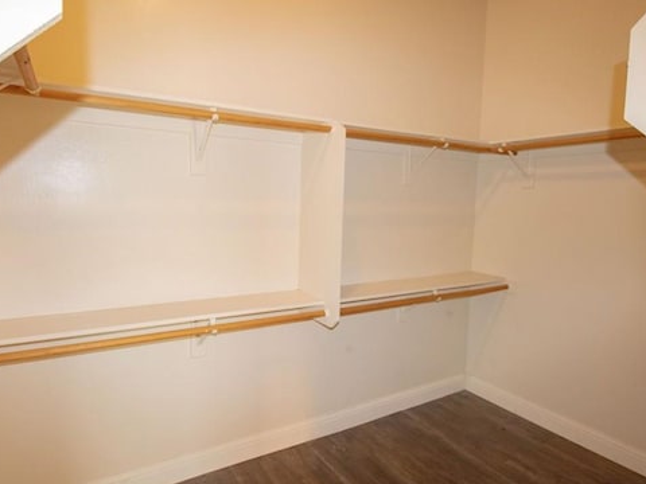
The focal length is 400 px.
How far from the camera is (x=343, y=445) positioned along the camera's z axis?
240cm

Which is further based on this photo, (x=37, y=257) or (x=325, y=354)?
(x=325, y=354)

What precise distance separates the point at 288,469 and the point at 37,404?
4.22ft

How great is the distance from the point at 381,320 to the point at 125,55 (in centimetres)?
209

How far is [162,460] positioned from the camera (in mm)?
1943

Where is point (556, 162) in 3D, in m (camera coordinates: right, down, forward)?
(1.48, -0.51, 2.67)

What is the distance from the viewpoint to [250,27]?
2043 mm

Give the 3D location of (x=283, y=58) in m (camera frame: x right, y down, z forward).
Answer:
(-0.22, -1.00, 2.16)

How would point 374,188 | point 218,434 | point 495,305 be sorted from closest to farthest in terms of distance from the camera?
point 218,434
point 374,188
point 495,305

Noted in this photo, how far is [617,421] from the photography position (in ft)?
7.98

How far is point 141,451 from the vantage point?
189 centimetres

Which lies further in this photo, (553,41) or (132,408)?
(553,41)

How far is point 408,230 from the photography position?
2.76 metres

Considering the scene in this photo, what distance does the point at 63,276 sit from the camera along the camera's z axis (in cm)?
165

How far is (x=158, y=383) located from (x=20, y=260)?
839 millimetres

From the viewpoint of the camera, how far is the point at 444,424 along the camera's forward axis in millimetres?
2701

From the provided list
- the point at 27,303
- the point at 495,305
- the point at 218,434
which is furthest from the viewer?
the point at 495,305

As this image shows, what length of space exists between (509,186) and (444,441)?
1.77 metres

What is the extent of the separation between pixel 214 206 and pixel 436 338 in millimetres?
1925

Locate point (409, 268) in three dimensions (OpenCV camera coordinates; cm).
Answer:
(59, 18, 279)

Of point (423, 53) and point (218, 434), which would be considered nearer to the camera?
point (218, 434)

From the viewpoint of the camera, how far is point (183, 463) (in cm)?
199

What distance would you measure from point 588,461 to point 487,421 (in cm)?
55
